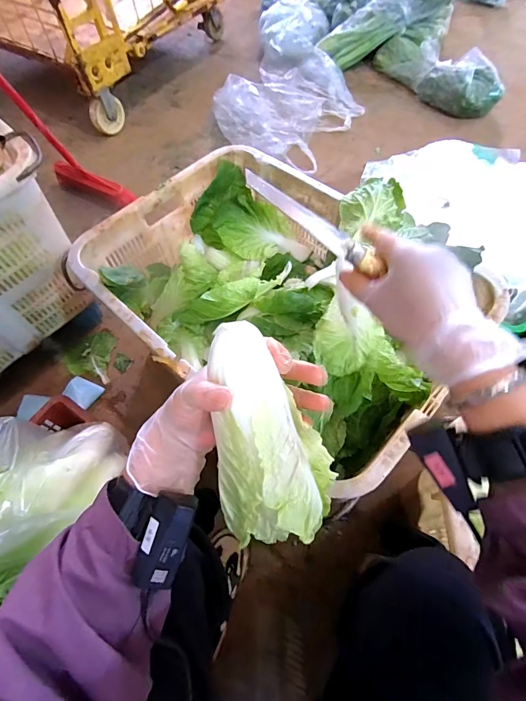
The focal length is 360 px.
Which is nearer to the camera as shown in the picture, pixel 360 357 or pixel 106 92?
pixel 360 357

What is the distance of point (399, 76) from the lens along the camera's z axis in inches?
62.92

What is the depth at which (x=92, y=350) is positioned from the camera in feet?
3.243

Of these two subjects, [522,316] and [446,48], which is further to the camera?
[446,48]

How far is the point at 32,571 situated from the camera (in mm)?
291

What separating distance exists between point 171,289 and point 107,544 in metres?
0.585

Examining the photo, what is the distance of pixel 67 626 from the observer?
0.262 m

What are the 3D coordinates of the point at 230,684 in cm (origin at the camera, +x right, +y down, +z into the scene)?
(-5.7, 57.2, 62.5)

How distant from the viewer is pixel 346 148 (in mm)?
1410

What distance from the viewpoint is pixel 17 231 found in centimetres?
63.9

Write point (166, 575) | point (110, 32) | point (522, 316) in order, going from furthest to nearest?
point (110, 32) → point (522, 316) → point (166, 575)

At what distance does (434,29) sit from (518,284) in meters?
1.468

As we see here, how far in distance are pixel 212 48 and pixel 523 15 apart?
163.5 cm

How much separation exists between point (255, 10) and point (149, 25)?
2.997 feet

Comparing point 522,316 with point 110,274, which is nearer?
point 110,274

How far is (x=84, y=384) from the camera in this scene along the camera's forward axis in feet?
2.981

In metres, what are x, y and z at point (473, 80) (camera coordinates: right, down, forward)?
(0.770, -0.986, 1.329)

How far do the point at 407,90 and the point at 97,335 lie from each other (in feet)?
5.473

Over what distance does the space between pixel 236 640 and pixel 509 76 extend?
232.6 cm

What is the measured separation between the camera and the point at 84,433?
57.3cm

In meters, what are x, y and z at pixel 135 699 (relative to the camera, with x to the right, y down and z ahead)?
(-0.096, 0.261, 0.272)

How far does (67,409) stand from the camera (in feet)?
2.232

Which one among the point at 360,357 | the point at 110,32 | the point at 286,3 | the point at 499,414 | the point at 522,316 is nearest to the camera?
the point at 499,414
